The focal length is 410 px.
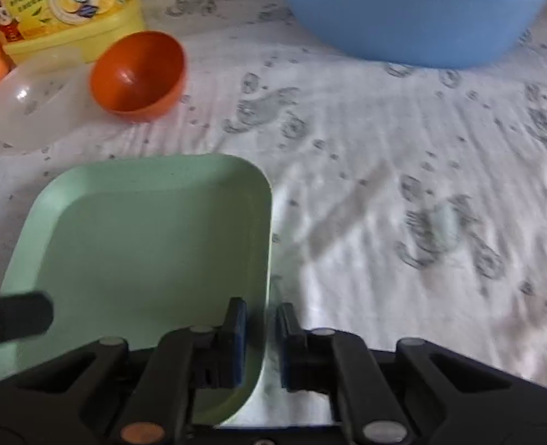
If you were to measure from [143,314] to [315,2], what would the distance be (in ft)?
0.689

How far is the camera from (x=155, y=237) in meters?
0.185

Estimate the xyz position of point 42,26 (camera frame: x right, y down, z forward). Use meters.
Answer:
(-0.199, -0.168, 0.287)

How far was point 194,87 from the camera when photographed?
270 millimetres

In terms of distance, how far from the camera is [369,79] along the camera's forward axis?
25.2 centimetres

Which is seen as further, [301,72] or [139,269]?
[301,72]

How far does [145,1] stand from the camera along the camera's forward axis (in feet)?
1.120

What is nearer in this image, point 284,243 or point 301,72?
point 284,243

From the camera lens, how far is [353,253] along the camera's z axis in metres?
0.185

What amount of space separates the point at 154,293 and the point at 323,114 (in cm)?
14.2

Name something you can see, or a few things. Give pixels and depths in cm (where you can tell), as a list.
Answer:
- orange bowl (139, 76): 26.0 cm
- square pale-green plate (147, 234): 18.7 cm
- frosted white bowl (36, 107)

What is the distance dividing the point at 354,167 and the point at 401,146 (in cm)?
3.1

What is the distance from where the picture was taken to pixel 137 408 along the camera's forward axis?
6.2 cm

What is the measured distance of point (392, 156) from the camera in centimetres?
21.4

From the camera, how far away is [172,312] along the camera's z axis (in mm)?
164

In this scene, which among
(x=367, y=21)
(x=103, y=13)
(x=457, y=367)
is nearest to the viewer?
(x=457, y=367)

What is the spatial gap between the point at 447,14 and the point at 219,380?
0.703 ft

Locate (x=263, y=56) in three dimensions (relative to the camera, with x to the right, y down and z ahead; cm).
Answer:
(-0.7, -11.7, 27.7)
